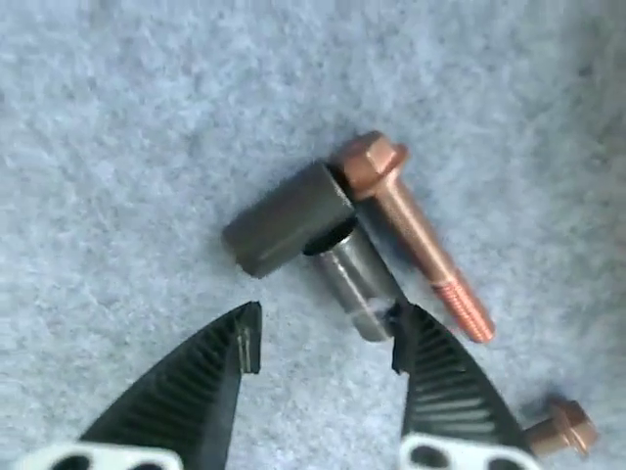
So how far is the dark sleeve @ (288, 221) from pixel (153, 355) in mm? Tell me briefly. Measured point to point, the dark sleeve @ (288, 221) and pixel (153, 355) are 70 millimeters apart.
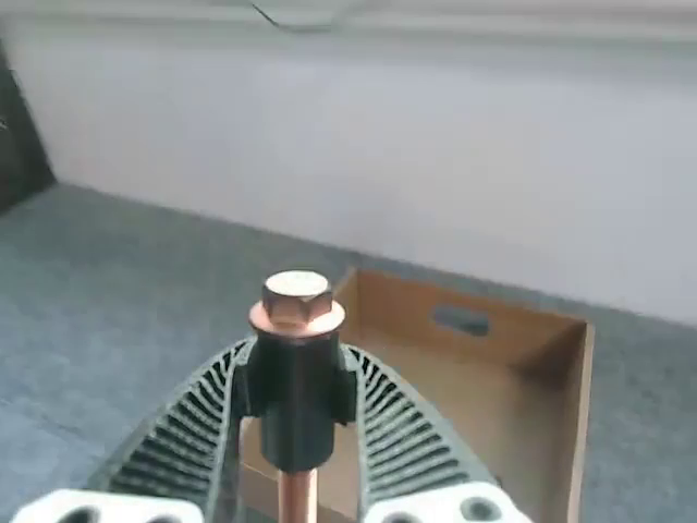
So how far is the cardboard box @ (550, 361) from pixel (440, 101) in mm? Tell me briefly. Measured point to point, the cardboard box @ (550, 361) and pixel (440, 101) are 229 millimeters apart.
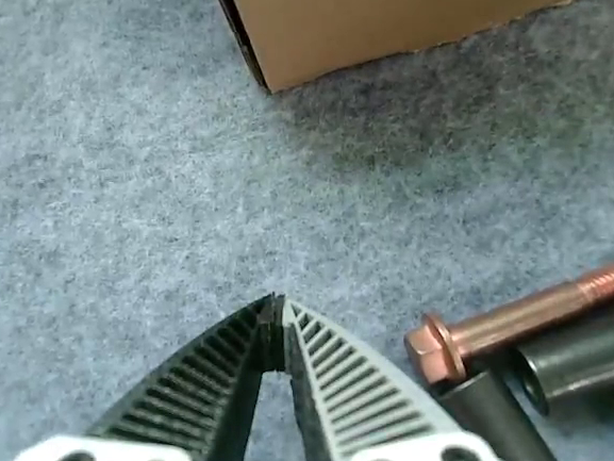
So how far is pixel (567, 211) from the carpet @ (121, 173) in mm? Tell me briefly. Measured point to point, pixel (567, 211) and the carpet @ (121, 173) are 137 millimeters apart.
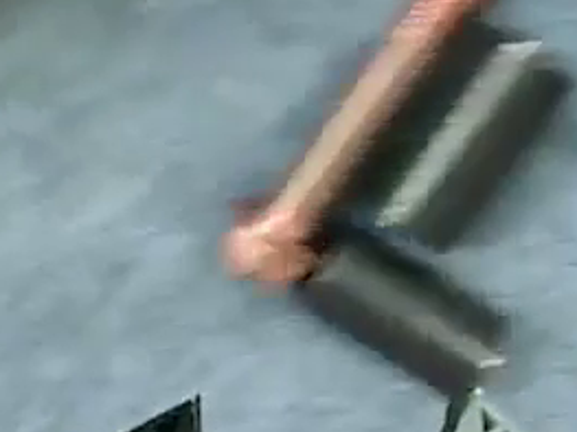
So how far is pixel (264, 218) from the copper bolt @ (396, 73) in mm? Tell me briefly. Measured point to point, pixel (264, 218) and the copper bolt @ (396, 73) are 31 millimeters apart.
